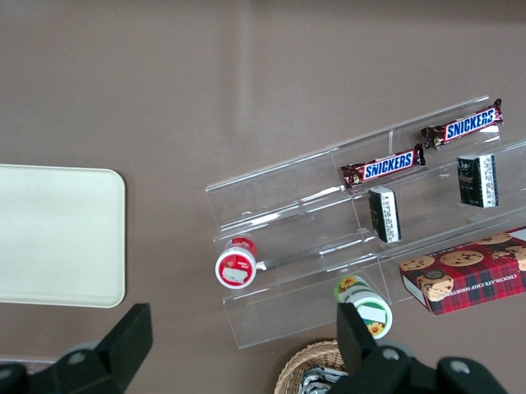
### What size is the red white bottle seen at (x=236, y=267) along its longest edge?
2.8 inches.

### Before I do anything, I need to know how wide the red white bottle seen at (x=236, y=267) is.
2.0 inches.

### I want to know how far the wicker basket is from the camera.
23.8 inches.

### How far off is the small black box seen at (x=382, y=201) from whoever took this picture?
17.1 inches.

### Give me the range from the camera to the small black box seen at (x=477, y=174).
16.8 inches.

